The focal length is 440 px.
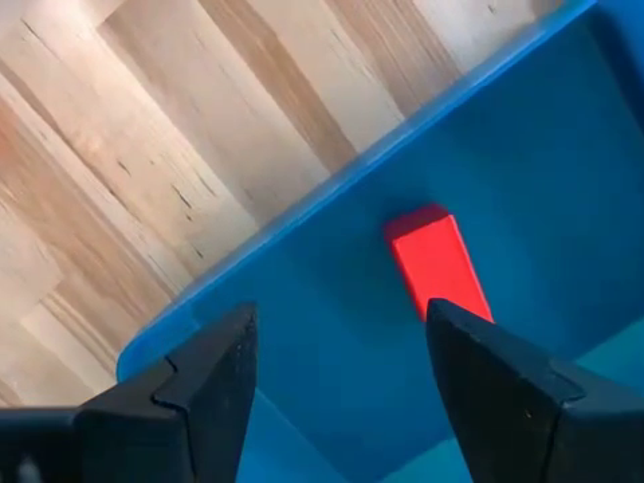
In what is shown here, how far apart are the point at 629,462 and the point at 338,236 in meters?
0.177

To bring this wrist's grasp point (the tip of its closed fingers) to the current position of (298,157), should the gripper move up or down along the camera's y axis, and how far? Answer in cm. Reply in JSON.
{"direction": "up", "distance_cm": 6.0}

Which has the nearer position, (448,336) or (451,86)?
(448,336)

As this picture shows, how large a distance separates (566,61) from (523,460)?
0.198 metres

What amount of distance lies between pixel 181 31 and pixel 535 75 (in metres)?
0.164

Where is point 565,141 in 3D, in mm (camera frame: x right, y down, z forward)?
(119, -49, 215)

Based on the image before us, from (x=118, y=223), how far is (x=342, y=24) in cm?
14.5

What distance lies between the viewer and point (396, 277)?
0.757ft

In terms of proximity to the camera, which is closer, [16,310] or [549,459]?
[549,459]

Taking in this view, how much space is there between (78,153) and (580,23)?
9.48 inches

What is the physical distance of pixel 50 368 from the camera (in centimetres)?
23.5

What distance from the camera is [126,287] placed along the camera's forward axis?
22.6cm

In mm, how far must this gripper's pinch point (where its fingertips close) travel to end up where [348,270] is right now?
118

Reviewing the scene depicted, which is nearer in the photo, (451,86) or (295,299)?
(451,86)

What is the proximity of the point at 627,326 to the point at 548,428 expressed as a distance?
0.234 m

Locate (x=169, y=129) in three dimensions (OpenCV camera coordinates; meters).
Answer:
(-0.073, -0.054, 0.205)

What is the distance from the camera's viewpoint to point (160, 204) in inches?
8.47

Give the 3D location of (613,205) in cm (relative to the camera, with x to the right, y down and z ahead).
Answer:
(15.0, -1.8, 22.7)

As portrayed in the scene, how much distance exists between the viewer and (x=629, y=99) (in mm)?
210

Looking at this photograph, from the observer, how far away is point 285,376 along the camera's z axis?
0.245 metres

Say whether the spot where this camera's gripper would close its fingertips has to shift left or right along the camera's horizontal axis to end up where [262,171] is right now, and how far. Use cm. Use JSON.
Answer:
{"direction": "left", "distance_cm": 3.6}

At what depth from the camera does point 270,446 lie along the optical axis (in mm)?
254

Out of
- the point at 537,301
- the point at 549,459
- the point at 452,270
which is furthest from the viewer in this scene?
the point at 537,301

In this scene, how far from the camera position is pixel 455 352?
89 mm

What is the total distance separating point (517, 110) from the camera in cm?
20.9

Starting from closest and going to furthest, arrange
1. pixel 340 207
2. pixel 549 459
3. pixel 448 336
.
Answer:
pixel 549 459, pixel 448 336, pixel 340 207

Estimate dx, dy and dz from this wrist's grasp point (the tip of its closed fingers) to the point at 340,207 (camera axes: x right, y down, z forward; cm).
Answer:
(0.2, -3.6, 10.8)
